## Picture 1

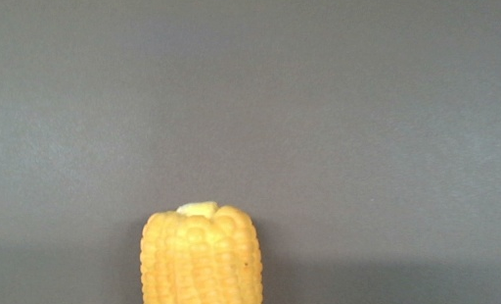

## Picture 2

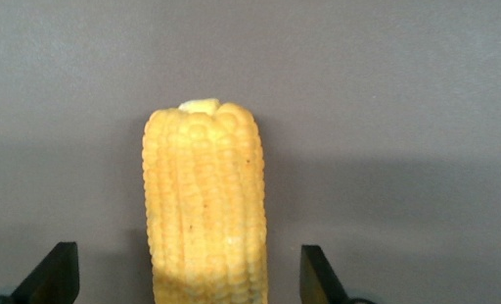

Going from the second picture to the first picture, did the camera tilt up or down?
up
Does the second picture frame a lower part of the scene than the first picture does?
yes
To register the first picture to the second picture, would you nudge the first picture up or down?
up
